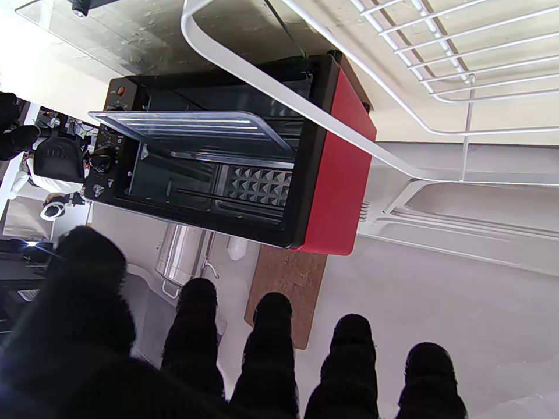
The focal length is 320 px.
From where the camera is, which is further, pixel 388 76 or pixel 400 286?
pixel 400 286

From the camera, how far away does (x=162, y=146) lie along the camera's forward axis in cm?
42.4

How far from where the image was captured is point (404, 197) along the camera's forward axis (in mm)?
501

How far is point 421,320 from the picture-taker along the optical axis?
0.486 m

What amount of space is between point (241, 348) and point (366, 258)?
1.049ft

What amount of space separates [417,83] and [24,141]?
1.303ft

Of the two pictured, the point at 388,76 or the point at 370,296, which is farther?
the point at 370,296

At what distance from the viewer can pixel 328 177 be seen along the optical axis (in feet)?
0.962

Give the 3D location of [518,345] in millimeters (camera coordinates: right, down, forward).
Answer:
(320, 183, 420)

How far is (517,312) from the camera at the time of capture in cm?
42.8

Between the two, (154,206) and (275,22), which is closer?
(275,22)

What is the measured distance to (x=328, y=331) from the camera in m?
0.558

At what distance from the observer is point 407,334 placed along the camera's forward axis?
491mm

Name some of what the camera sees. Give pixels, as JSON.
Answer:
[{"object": "tray", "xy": [197, 124]}]

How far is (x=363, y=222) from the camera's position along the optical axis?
21.36 inches

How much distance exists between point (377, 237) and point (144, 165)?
0.375m

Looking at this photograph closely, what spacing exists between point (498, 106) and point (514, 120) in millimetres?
38

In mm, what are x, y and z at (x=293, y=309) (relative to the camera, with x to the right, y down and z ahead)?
(25, 184, 584)
